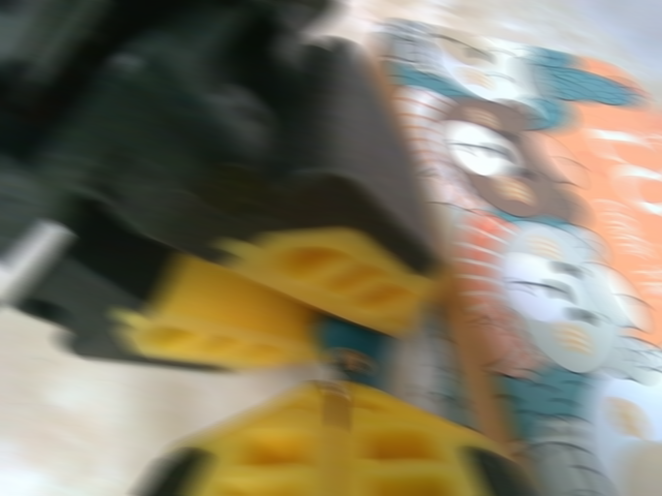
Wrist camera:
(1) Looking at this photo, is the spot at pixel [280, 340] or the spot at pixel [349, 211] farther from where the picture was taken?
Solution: spot at pixel [280, 340]
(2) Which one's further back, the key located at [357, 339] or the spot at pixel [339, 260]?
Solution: key located at [357, 339]
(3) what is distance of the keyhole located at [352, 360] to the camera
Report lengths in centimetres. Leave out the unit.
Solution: 9.7
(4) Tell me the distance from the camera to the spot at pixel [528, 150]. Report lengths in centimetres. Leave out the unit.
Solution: 13.3
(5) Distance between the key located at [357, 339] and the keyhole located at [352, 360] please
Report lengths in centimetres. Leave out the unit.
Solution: 0.6
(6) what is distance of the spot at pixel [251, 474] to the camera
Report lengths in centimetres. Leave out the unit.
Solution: 5.8
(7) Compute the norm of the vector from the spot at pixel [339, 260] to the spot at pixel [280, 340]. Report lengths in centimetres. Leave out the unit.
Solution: 3.3
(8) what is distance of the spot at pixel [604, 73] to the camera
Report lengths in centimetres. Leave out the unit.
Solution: 17.6
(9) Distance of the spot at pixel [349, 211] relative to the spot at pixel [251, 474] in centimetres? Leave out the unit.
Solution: 4.0
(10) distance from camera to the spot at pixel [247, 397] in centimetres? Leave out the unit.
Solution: 14.2
